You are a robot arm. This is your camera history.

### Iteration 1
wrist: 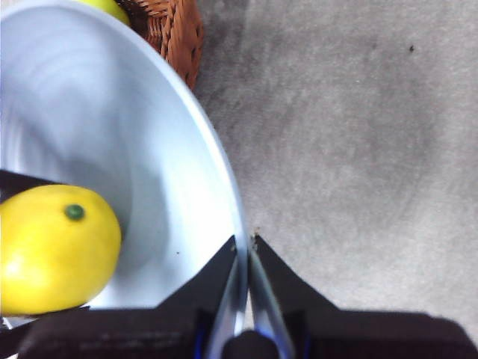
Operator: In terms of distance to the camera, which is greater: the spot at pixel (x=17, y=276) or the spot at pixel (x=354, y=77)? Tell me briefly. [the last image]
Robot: The spot at pixel (x=354, y=77) is the more distant one.

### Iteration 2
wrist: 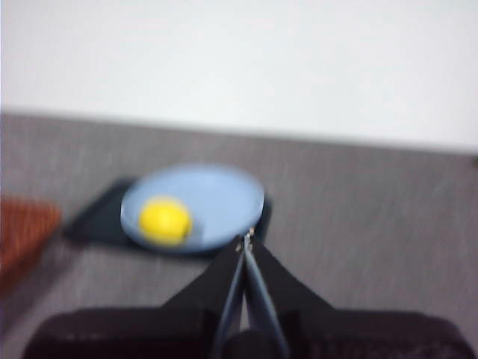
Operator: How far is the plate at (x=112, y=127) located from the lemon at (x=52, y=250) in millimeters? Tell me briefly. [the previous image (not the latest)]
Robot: ~64 millimetres
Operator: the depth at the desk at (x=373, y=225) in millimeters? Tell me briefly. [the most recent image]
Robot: Estimated at 489 millimetres.
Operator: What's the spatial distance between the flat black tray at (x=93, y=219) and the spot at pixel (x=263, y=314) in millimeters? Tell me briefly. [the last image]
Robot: Estimated: 448 millimetres.
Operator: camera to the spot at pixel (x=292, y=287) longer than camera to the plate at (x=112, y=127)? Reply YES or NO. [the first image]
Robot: NO
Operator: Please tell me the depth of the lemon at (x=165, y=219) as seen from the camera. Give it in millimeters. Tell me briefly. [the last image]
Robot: It's about 407 millimetres away.
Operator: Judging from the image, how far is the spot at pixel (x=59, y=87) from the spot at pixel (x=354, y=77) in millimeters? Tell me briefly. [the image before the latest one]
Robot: Just about 188 millimetres.
